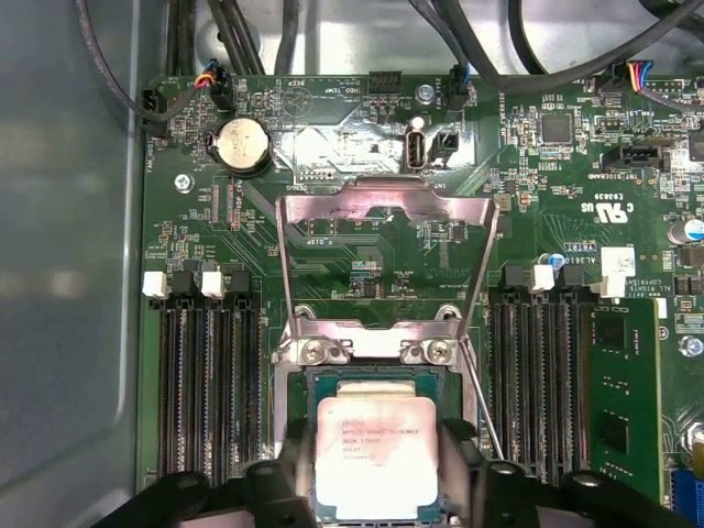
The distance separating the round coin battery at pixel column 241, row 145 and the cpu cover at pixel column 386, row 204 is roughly 5.9 centimeters.
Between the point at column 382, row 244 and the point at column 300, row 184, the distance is 3.9 centimeters.
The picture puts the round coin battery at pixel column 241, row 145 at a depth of 16.5 centimeters.
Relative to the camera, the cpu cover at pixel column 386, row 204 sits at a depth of 16.8 centimeters.
